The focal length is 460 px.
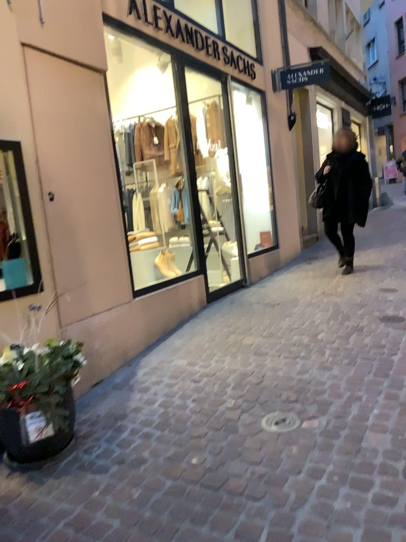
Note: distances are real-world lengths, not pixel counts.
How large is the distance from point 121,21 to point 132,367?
275 centimetres

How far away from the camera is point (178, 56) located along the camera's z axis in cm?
445

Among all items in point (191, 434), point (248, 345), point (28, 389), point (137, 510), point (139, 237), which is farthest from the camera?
point (139, 237)

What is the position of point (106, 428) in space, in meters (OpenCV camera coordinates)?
(-0.54, 0.88, 2.60)

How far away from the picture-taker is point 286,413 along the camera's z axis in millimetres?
2533

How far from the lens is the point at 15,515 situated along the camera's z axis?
78.0 inches

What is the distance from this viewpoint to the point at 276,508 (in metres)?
1.83

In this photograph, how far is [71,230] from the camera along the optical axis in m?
3.08

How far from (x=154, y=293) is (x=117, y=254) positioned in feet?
2.00

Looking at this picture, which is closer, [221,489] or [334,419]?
[221,489]

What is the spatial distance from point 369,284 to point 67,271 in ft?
10.6

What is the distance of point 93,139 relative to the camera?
3.30 meters

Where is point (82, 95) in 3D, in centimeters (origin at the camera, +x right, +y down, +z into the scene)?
(-84, -123, 319)

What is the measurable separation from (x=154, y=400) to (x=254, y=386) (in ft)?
2.06

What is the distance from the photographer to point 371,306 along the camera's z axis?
4.12m

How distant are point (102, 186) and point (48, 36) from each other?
3.34ft

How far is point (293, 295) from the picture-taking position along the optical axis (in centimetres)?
479

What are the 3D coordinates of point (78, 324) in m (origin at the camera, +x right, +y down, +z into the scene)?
(-0.84, 0.36, 3.10)

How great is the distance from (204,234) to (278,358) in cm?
189

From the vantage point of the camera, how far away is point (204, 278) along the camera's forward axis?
4.69 meters

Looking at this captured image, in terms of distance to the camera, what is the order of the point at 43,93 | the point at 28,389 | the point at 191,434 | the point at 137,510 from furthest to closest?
the point at 43,93 > the point at 191,434 > the point at 28,389 > the point at 137,510

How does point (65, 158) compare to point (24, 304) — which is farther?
point (65, 158)
